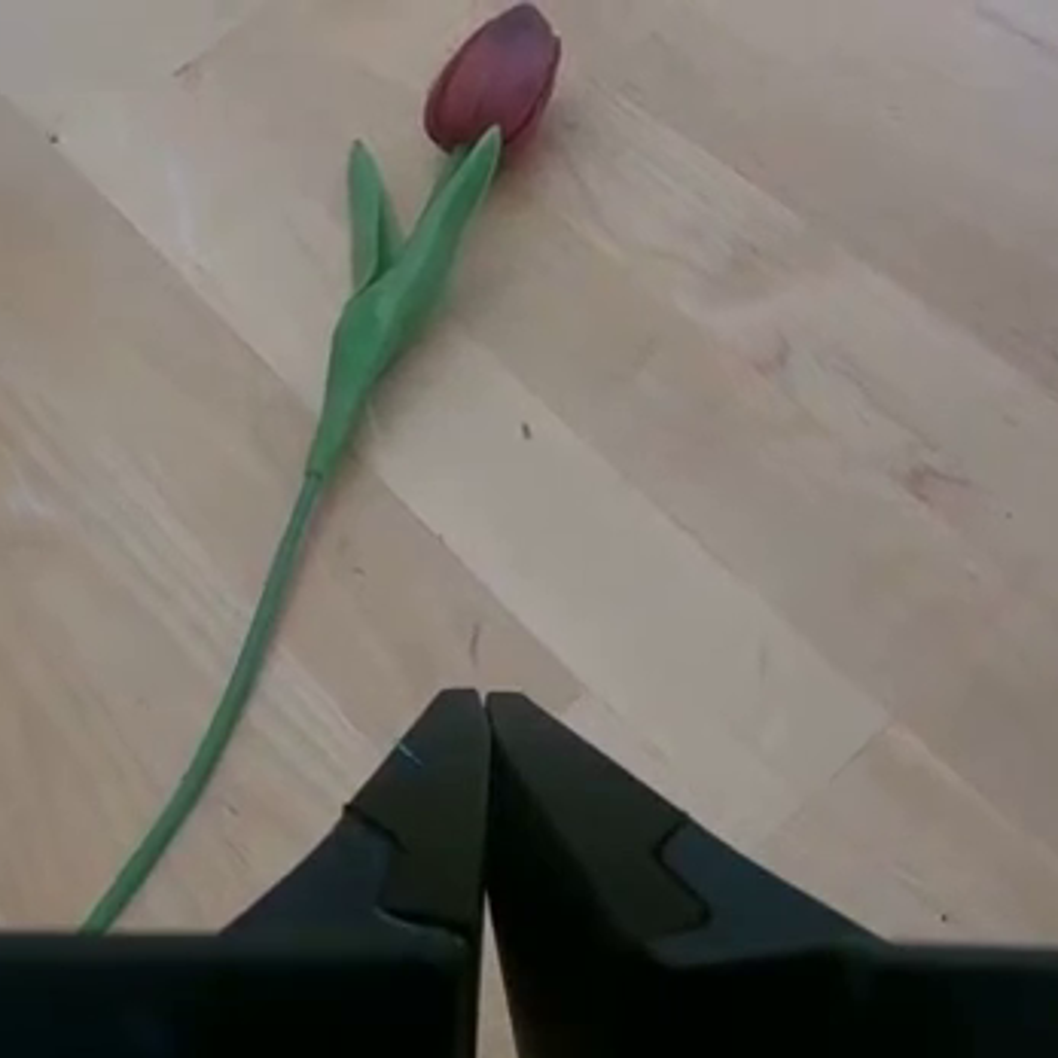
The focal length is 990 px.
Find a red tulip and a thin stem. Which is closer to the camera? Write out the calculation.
Red tulip: pixel (495, 80), depth ≈ 27.7 cm
Thin stem: pixel (169, 821), depth ≈ 23.7 cm
Comparison: 23.7 < 27.7
Closer to the camera: thin stem
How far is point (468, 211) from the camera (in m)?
0.274
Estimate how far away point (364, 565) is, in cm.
25.5
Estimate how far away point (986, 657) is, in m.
0.225
